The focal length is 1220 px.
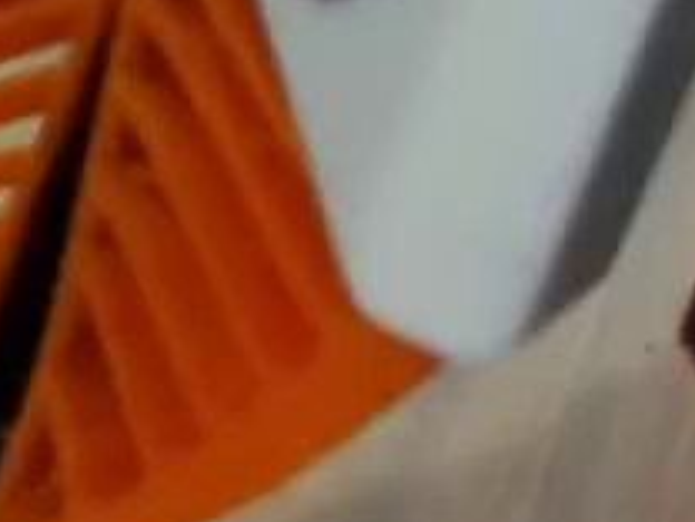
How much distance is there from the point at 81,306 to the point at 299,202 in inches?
1.22

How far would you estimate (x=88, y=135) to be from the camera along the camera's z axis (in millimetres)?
133

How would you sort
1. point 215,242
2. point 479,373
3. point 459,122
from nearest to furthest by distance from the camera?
point 459,122
point 215,242
point 479,373

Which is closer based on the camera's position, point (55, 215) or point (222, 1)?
point (222, 1)

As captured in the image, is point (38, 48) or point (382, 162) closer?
point (382, 162)

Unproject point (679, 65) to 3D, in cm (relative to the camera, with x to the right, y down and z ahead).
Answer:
(2.7, -1.6, 10.7)

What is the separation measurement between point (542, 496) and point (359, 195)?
31.1cm

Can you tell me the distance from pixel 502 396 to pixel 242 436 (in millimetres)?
318

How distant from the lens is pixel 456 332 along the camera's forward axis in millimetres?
107

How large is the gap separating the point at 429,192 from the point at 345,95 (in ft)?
0.037

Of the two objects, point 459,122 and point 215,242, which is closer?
point 459,122

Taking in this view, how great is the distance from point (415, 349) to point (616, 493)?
0.313 m

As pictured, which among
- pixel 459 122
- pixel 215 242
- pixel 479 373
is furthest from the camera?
pixel 479 373

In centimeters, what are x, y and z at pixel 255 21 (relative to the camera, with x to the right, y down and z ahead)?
(-0.9, -2.3, 11.7)

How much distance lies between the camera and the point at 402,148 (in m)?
0.105

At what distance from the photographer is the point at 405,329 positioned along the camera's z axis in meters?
0.109

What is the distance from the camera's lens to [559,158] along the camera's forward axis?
10.0 centimetres

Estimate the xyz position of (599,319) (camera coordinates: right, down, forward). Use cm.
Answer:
(9.2, 2.2, 48.4)

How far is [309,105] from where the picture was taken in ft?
0.356

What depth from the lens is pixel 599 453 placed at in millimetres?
424

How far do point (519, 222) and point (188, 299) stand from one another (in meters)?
0.042

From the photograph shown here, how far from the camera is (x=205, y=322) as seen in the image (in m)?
0.130

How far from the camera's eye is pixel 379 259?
0.354 ft
